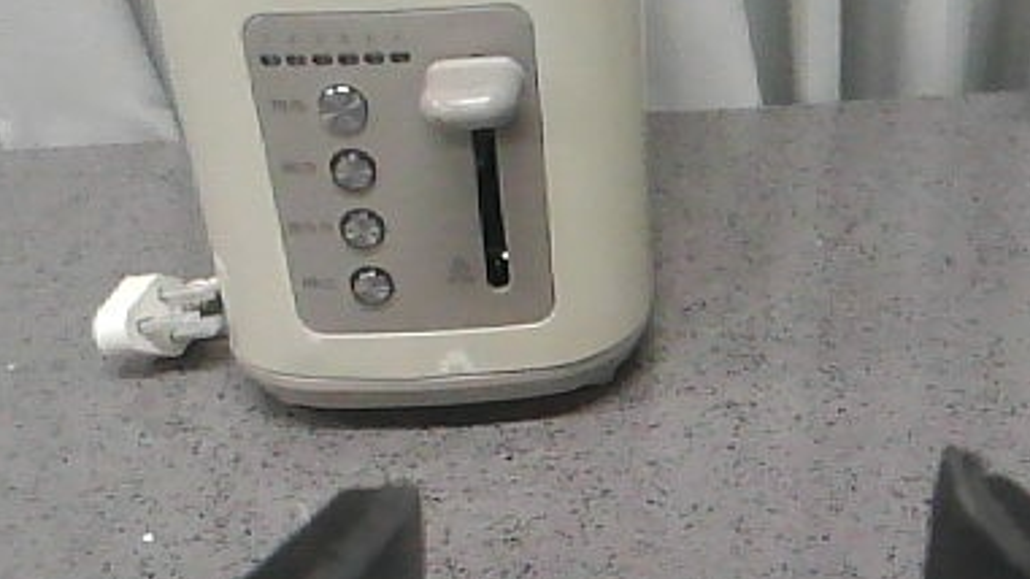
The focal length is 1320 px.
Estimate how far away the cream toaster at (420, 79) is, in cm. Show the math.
Actual size ≈ 14.1 cm
Endpoints: (173, 91), (641, 70)
Apparent size = √((641 − 173)² + (91 − 70)²) = 468 px
Distance = focal length × actual size / apparent size = 1320 × 14.1 / 468 = 39.8 cm
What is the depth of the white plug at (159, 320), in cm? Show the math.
Actual size ≈ 3.0 cm
Endpoints: (159, 274), (159, 355)
Apparent size = 355 − 274 = 81 px
Distance = focal length × actual size / apparent size = 1320 × 3.0 / 81 = 48.9 cm
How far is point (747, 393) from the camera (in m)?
0.474
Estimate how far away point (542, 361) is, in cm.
44.5
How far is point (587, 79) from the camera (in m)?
0.400
